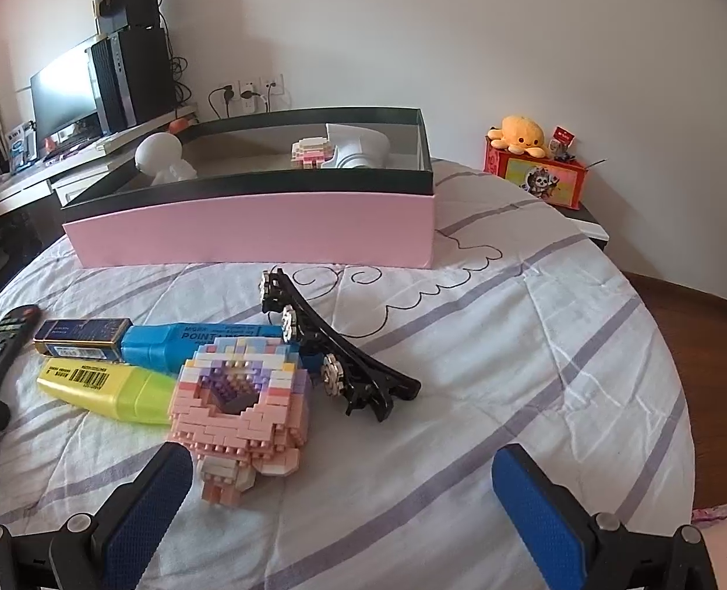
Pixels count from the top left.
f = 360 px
1. Please give distance of the pink brick model at (x=241, y=407) from the yellow highlighter at (x=106, y=386).
7.1 cm
2. Distance of the round bed at (x=463, y=354) relative to the pink box at (x=253, y=230)?
14.0 cm
3. Please report the distance between the lens and the spot at pixel (x=226, y=486).
9.9 cm
4. how much behind the navy box at (x=79, y=336) is the orange plush octopus at (x=518, y=132)
83.3 cm
